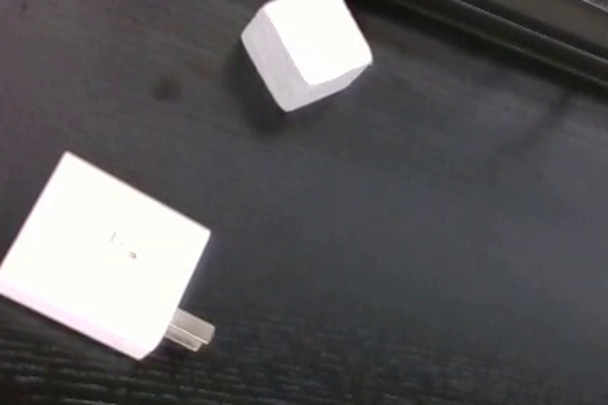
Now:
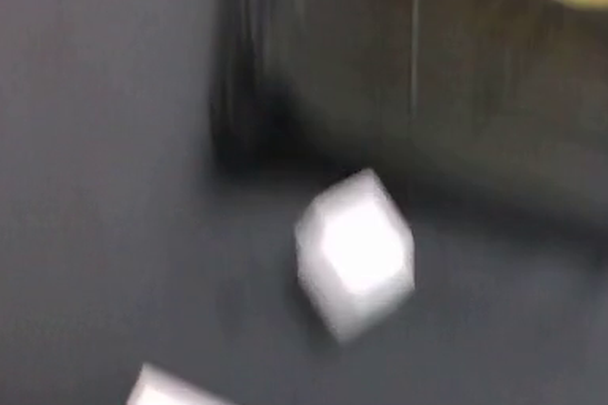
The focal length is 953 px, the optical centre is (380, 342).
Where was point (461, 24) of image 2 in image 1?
out of view
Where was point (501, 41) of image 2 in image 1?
out of view
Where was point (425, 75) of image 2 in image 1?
out of view
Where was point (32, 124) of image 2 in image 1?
out of view
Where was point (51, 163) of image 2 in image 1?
out of view
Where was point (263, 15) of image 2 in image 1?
out of view
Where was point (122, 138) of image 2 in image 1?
out of view
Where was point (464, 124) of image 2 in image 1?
out of view
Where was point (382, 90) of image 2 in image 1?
out of view
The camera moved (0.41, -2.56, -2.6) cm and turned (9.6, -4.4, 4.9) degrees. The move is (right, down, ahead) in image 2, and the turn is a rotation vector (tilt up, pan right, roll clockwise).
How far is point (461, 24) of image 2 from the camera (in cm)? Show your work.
In image 1: out of view, so can't triangulate
Depth ≈ 52.1 cm
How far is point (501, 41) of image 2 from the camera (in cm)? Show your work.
In image 1: out of view, so can't triangulate
Depth ≈ 52.8 cm
